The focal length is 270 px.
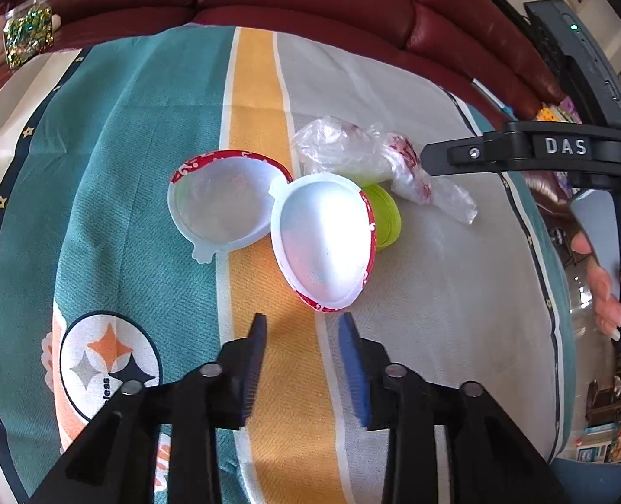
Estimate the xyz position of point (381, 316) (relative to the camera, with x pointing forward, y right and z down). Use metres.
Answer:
(0.156, 0.044, 0.040)

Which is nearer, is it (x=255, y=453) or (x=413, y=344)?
(x=255, y=453)

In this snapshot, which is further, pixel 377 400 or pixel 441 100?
pixel 441 100

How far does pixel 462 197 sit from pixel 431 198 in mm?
46

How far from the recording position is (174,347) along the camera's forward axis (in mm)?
111

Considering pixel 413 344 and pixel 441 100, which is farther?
pixel 441 100

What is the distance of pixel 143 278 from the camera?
0.119 m

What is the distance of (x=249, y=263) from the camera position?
0.466ft

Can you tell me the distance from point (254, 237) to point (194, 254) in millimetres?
33

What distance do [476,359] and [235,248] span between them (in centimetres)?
19.4

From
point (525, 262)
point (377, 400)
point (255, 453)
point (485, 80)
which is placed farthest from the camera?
point (485, 80)

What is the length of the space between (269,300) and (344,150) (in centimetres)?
9.9

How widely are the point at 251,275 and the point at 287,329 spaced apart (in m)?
0.034

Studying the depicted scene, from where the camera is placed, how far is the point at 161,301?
0.388 feet

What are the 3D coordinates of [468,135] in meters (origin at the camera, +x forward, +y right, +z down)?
(0.326, 0.243, -0.177)

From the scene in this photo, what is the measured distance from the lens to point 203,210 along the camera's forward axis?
131 mm

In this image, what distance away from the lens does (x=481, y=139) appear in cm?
10.2

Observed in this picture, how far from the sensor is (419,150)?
9.68 inches

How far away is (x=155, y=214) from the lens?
5.31 inches

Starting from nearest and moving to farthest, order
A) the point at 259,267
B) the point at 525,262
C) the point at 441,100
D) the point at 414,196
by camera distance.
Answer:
the point at 259,267
the point at 414,196
the point at 525,262
the point at 441,100

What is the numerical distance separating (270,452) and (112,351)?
93 mm

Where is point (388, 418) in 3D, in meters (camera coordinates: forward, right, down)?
(0.065, 0.024, 0.049)

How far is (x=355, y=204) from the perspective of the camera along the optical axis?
0.444 feet
